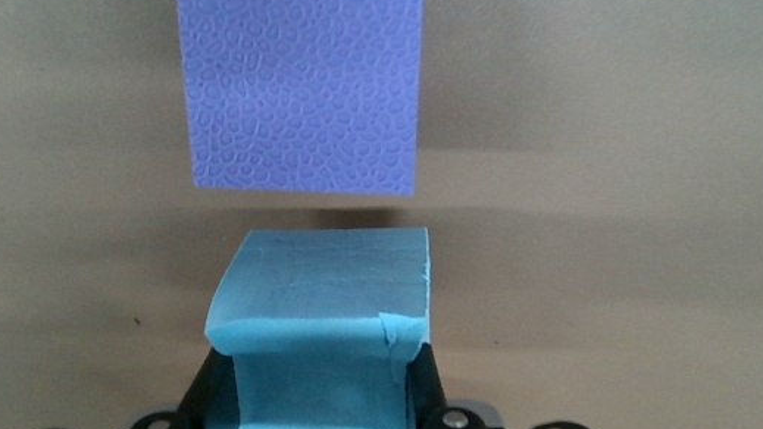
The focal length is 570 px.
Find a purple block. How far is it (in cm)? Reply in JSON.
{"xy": [302, 49], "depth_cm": 14.4}
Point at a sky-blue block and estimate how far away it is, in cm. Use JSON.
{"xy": [318, 312], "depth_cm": 14.9}
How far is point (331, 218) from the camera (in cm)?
22.7
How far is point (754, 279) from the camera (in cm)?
22.0
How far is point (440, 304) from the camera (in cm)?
23.7
